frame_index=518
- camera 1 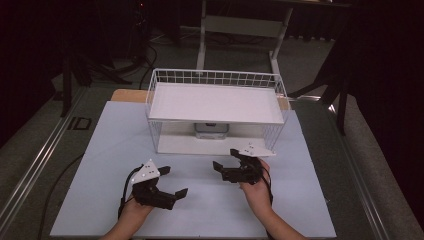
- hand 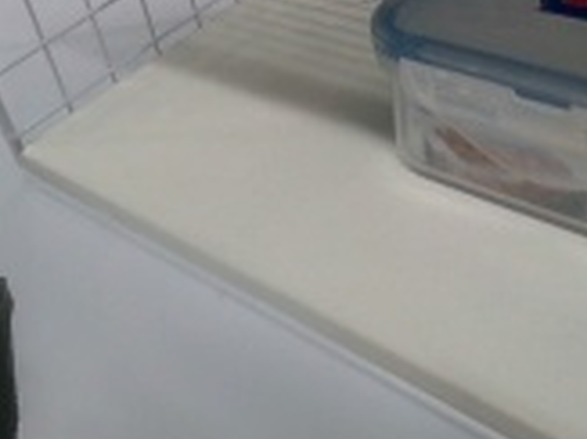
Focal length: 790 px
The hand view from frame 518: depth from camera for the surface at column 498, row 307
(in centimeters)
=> About 21.2cm
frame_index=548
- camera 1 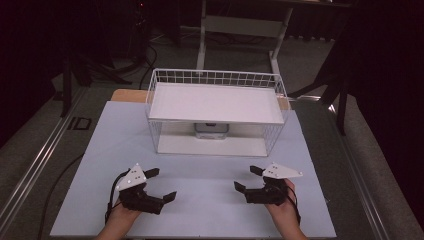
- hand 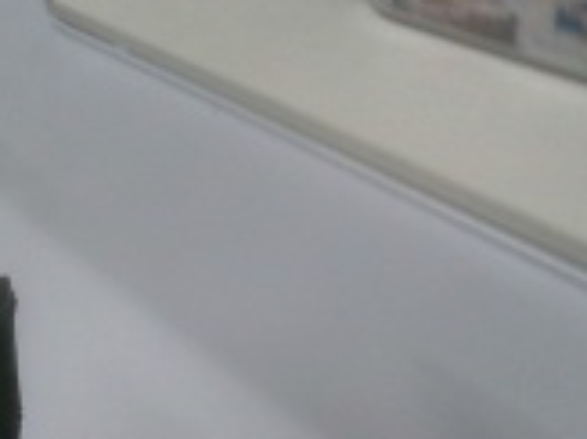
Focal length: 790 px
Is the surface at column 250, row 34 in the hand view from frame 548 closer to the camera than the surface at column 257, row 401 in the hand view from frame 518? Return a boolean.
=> False
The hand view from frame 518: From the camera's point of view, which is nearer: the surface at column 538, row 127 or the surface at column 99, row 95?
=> The surface at column 538, row 127
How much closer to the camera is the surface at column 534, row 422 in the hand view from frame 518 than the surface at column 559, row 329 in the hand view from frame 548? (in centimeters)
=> 2.9cm
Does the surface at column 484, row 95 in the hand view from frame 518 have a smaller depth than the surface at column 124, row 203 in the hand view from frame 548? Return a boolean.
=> True
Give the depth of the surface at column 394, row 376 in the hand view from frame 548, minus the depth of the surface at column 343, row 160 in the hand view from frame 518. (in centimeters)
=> -6.4cm
